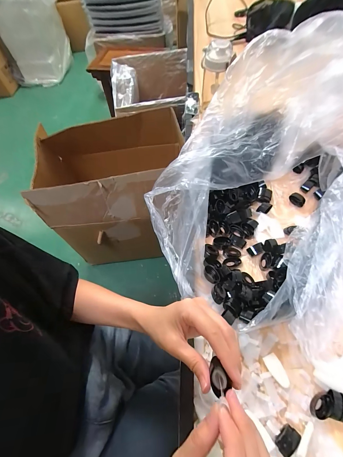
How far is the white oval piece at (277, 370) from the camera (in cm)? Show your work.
Opposite edges: (267, 355), (288, 388)
Actual span: about 5.9 cm
Span in the image = sqrt((288 - 267)^2 + (388 - 355)^2) = 39 px
Focal length: about 210 px
Distance = focal length * actual span / span in the image = 210 * 5.9 / 39 = 31.8 cm
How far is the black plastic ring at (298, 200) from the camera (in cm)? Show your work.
Opposite edges: (289, 195), (304, 204)
Actual span: about 3.8 cm
Span in the image = sqrt((304 - 289)^2 + (204 - 195)^2) = 17 px
Distance = focal length * actual span / span in the image = 210 * 3.8 / 17 = 46.9 cm
